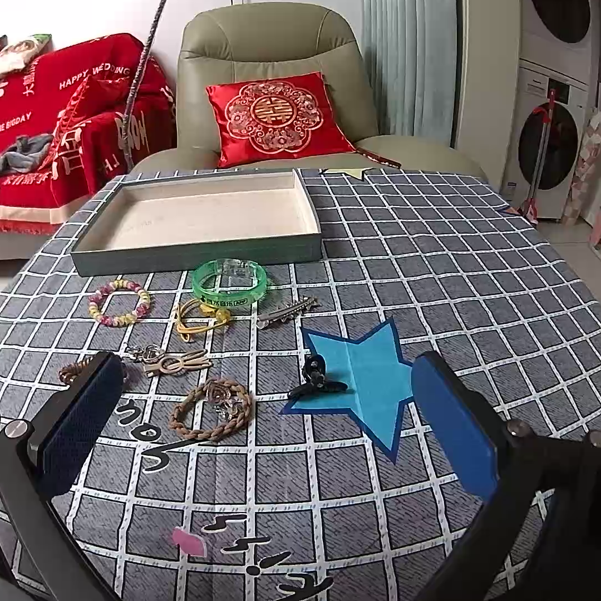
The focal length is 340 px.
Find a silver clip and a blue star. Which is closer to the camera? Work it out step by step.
Silver clip: pixel (279, 315), depth ≈ 30.8 cm
Blue star: pixel (369, 363), depth ≈ 26.0 cm
Depths: 26.0 < 30.8
Answer: blue star
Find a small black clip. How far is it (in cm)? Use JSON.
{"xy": [316, 383], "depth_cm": 23.2}
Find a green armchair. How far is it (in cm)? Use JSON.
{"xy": [248, 42], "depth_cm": 113.8}
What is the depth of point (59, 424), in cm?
6.6
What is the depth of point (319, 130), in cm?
101.0
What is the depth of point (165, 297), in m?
0.339
